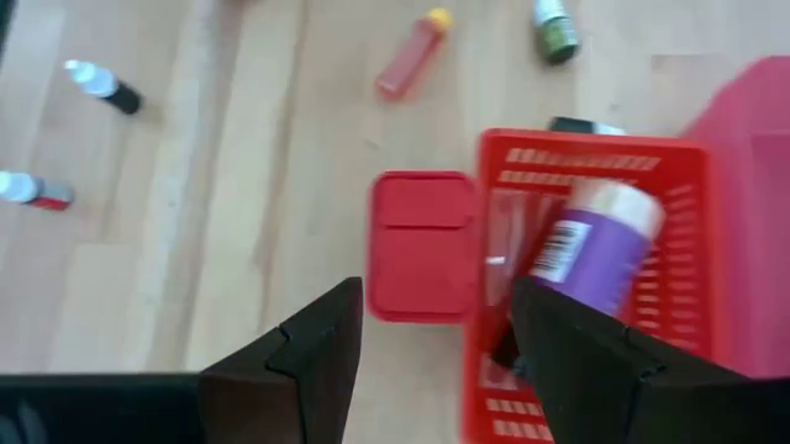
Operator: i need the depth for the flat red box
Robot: 16.7 cm.
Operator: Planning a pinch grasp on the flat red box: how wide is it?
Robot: 4.5 cm.
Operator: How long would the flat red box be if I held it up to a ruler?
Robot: 6.4 cm.
